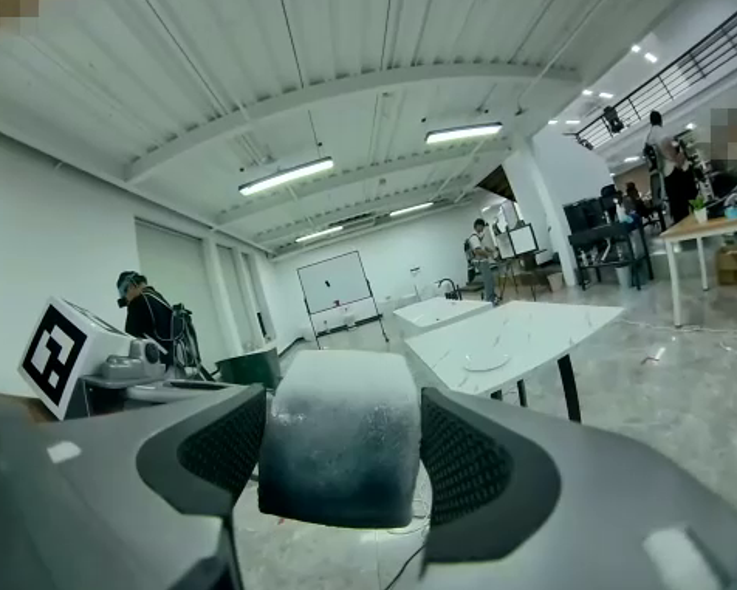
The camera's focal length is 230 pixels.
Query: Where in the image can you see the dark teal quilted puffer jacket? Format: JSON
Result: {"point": null}
